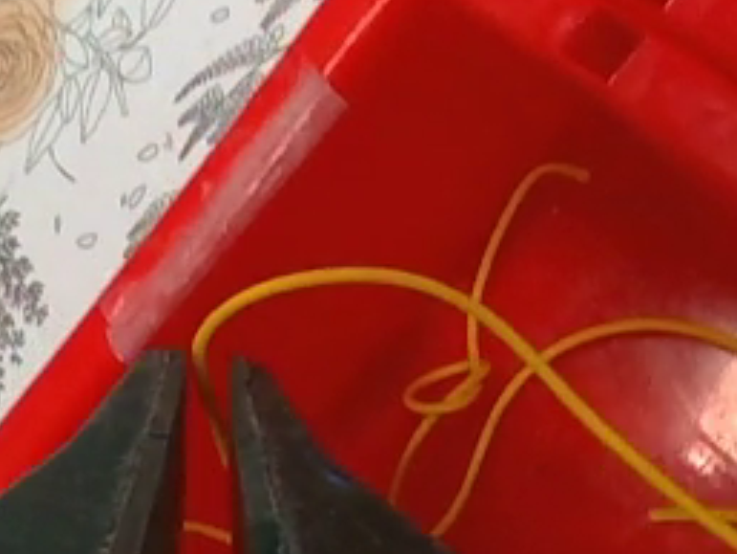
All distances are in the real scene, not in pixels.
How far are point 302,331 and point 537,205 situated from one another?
0.185 feet

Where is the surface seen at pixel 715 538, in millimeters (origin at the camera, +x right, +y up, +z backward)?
(56, -42, -192)

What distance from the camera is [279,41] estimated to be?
24.0 centimetres

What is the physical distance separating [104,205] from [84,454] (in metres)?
0.156

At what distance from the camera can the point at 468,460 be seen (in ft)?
0.685

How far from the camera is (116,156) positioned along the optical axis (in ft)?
0.829

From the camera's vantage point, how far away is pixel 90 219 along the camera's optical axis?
0.829 ft

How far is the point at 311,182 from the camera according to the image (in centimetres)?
14.9

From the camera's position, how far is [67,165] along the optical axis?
25.7 cm

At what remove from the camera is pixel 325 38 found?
145 mm

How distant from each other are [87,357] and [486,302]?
0.084m

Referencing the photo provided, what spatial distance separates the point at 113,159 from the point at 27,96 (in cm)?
3.2

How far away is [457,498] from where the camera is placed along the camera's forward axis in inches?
8.14

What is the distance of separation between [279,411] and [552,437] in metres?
0.096

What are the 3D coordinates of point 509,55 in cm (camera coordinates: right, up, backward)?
(1.7, 2.8, -14.3)

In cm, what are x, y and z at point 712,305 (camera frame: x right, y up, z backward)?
(5.7, -0.5, -19.7)

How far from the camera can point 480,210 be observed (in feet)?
0.641
